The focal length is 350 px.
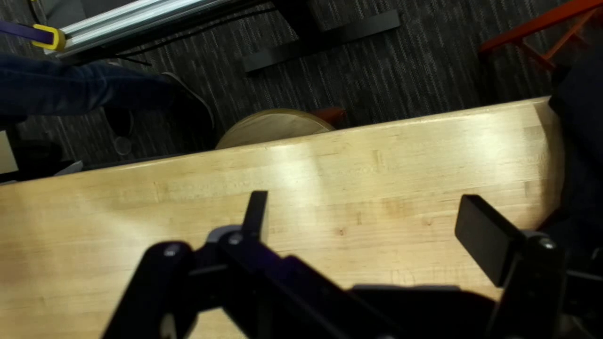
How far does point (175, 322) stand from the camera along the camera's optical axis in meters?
0.08

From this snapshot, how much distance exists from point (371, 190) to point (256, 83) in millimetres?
1023

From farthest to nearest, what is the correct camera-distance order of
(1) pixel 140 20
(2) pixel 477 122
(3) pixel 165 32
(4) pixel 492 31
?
(4) pixel 492 31 → (3) pixel 165 32 → (1) pixel 140 20 → (2) pixel 477 122

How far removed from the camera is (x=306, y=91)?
4.173 ft

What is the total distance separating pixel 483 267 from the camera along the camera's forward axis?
0.14 meters

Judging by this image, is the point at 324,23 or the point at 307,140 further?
the point at 324,23

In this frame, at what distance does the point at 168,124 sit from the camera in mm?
1386

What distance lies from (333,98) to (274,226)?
0.94m

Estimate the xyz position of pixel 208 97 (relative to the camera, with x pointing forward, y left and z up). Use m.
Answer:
(1.338, 0.363, 0.279)

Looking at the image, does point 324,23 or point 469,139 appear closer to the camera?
point 469,139

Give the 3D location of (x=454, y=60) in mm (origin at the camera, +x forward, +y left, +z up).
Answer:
(1171, -517, 369)

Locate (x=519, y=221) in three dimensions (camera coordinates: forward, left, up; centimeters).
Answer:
(34.4, -21.7, -5.2)

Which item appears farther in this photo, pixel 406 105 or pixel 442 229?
pixel 406 105

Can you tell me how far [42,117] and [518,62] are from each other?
1881 millimetres

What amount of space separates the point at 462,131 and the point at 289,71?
100.6 cm

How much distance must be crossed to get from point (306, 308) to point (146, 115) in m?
1.49

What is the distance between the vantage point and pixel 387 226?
37.0 centimetres

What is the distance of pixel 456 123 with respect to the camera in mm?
342

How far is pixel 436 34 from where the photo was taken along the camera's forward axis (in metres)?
1.17

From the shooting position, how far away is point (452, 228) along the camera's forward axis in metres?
0.36

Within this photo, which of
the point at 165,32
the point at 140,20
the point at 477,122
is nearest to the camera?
the point at 477,122

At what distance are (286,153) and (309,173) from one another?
3.4 centimetres

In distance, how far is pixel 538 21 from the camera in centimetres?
83.5
